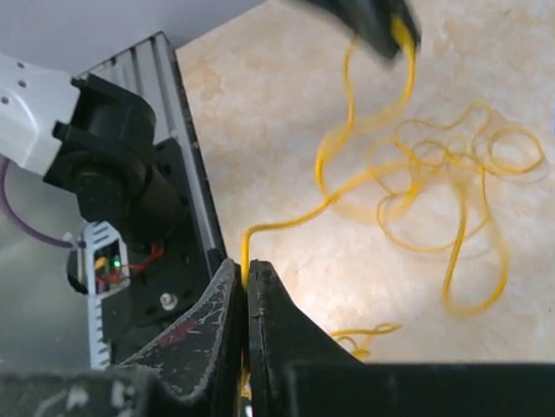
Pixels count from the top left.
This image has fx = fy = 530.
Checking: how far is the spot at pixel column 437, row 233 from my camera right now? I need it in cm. 39.2 cm.
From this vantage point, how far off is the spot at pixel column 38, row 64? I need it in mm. 674 mm.
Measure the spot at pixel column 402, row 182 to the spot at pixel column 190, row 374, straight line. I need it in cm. 37.4 cm.
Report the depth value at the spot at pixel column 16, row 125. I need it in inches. 13.7 in.
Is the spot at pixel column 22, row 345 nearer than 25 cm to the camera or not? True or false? False.
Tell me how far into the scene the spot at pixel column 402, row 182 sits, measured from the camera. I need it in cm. 42.8 cm.
